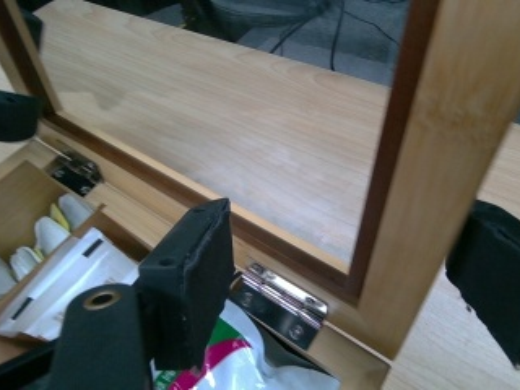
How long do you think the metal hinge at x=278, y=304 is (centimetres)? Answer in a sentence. Measured end to end, the metal hinge at x=278, y=304 is approximately 3.5 centimeters.
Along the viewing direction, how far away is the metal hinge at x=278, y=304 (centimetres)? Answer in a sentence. Seen from the camera, the metal hinge at x=278, y=304 lies at a depth of 13.5 centimeters.
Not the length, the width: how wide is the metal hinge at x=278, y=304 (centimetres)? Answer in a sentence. The span of the metal hinge at x=278, y=304 from edge to edge is 1.8 centimeters.
